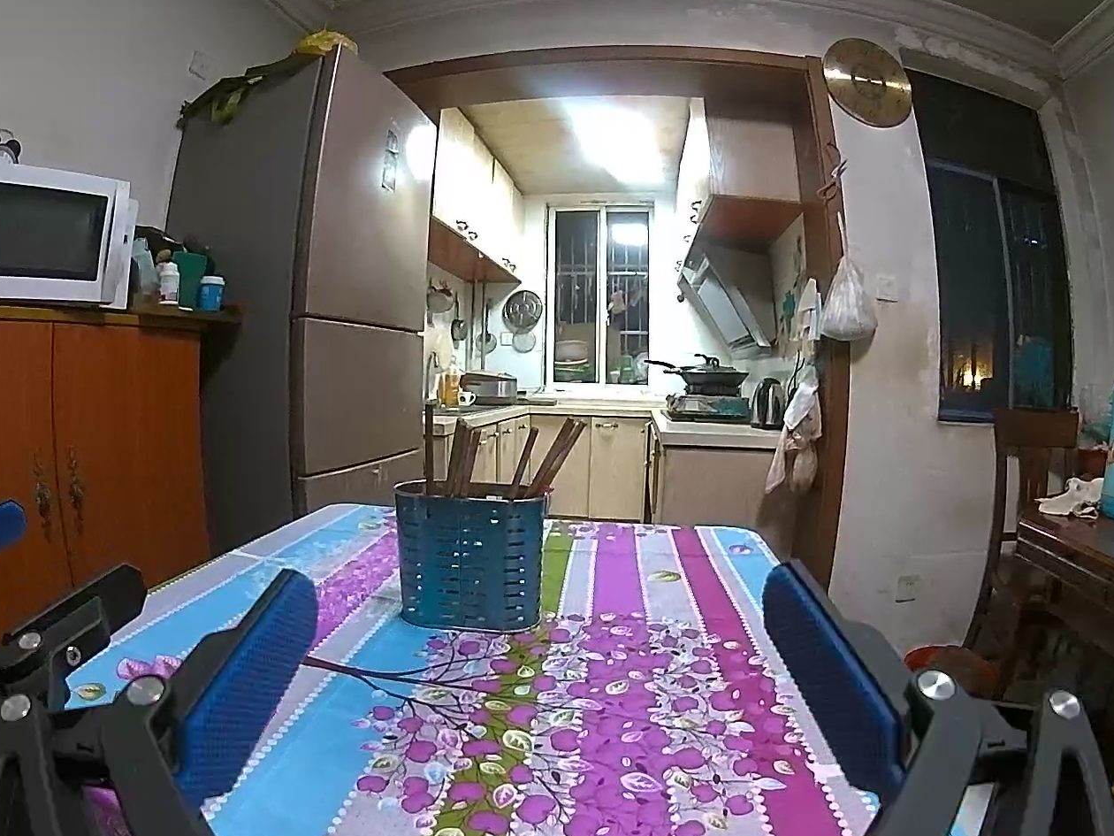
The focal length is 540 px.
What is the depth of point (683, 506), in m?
1.887
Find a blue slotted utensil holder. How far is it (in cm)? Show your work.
Pixel: (470, 556)
Endpoints: (400, 554), (540, 559)
Span in the image = sqrt((540 - 400)^2 + (559 - 554)^2) = 140 px
Actual span ≈ 14.2 cm
Distance from the camera = focal length * actual span / span in the image = 540 * 14.2 / 140 = 54.8 cm
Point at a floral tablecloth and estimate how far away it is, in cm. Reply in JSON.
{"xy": [592, 793], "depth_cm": 28.7}
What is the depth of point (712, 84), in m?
1.632
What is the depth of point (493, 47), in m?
1.624
